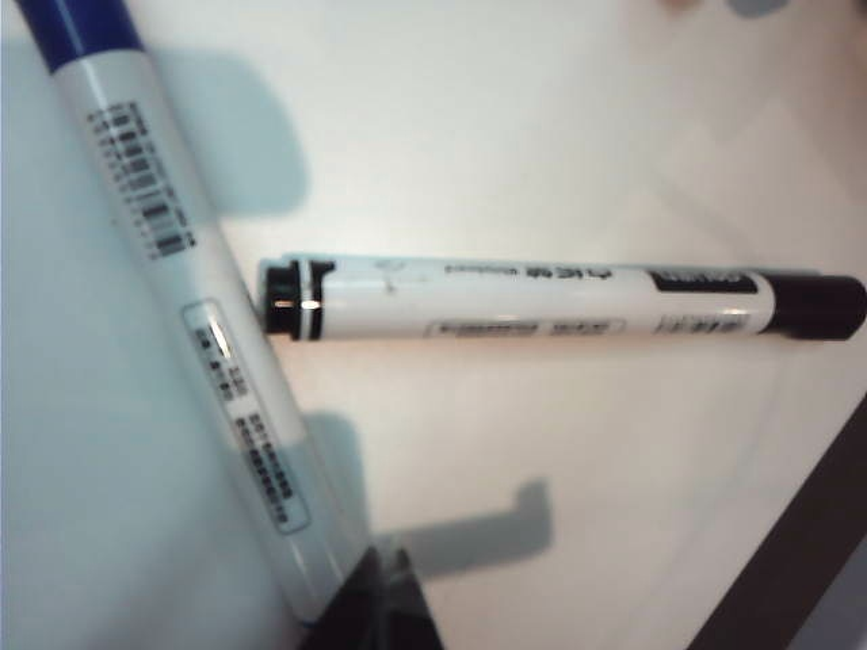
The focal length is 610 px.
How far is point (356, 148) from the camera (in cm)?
12.3
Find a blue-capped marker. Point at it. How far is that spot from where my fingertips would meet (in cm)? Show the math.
Where the fingertips would meet: pixel (385, 573), depth ≈ 9.5 cm
Blue-capped marker: pixel (98, 61), depth ≈ 9.6 cm
Ahead = object depth - fingertip depth = 9.6 - 9.5 = 0.1 cm
Right of the fingertips ≈ -4.5 cm
Down from the fingertips ≈ -7.9 cm
Straight-line distance = sqrt(ahead^2 + right^2 + down^2) = sqrt(0.1^2 + (-4.5)^2 + (-7.9)^2) = 9.1 cm
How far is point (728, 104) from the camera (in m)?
0.150
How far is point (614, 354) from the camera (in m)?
0.149
